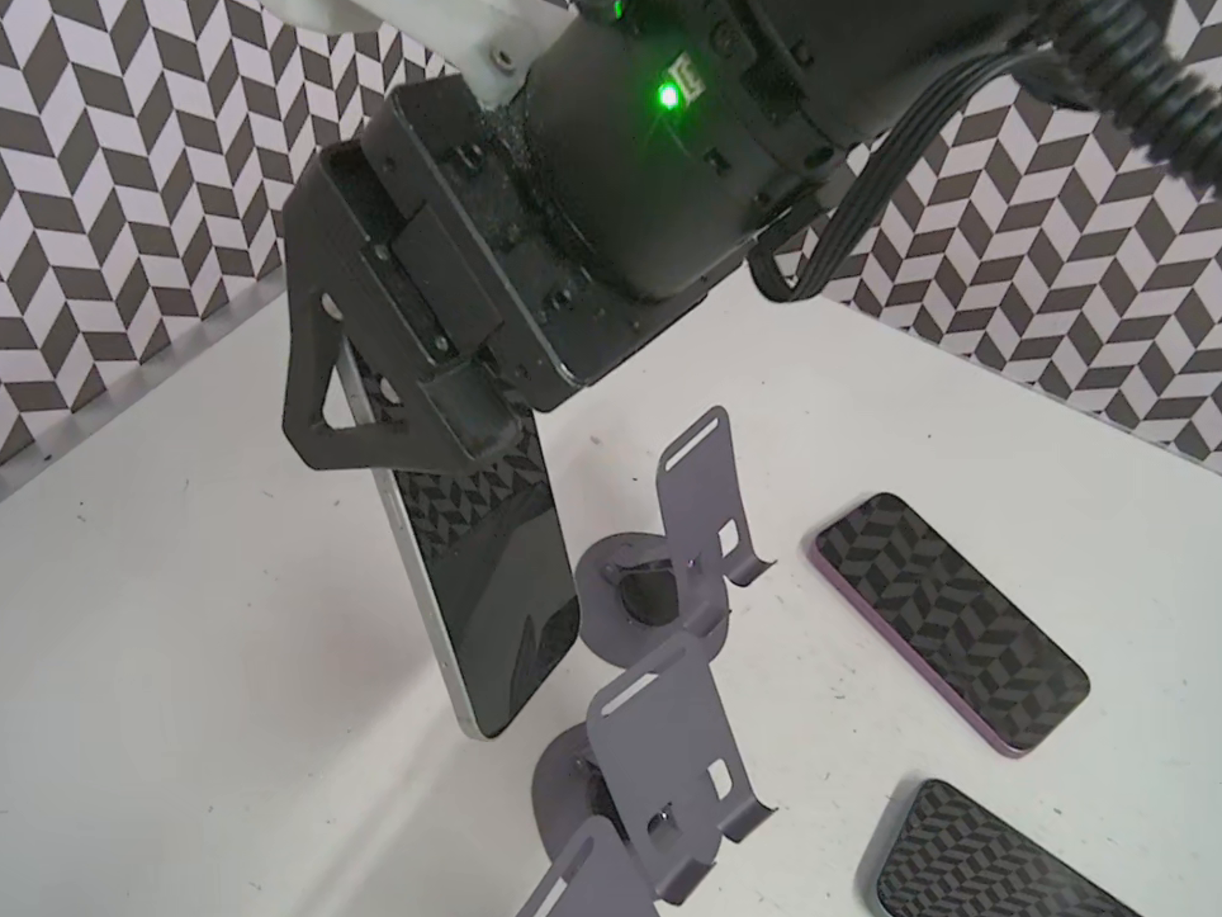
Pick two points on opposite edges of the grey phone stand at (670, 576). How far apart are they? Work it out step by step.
Actual size ≈ 10.5 cm
Edges: (606, 660), (739, 488)
Size in pixels = √((739 − 606)² + (660 − 488)²) = 217 px
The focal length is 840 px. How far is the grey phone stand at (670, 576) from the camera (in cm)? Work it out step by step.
Depth = focal length × actual size ÷ size in pixels = 840 × 10.5 ÷ 217 = 40.6 cm
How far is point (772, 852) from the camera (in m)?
0.38
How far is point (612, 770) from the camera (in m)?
0.31
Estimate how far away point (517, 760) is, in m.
0.39
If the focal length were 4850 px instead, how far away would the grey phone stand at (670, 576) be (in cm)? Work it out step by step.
Depth = focal length × actual size ÷ size in pixels = 4850 × 10.5 ÷ 217 = 234.7 cm
